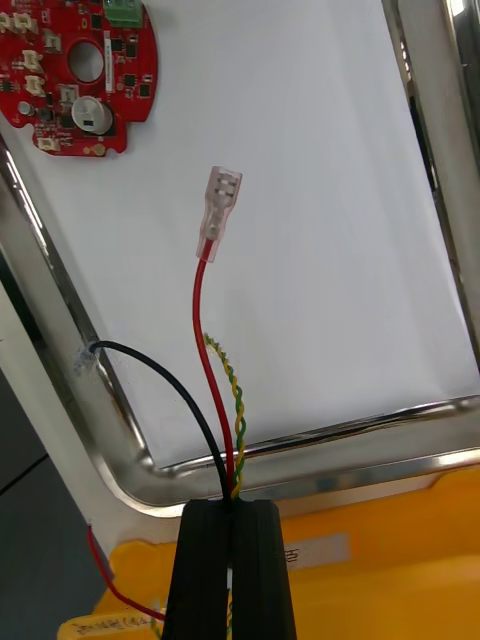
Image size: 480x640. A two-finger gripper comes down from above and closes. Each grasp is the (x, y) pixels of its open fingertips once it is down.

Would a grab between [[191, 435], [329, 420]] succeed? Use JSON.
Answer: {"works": false, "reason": "slips"}

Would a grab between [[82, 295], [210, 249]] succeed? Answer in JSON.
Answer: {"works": false, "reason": "finger_hits_object"}

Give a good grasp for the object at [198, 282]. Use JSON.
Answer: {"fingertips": [[171, 214], [244, 281]]}

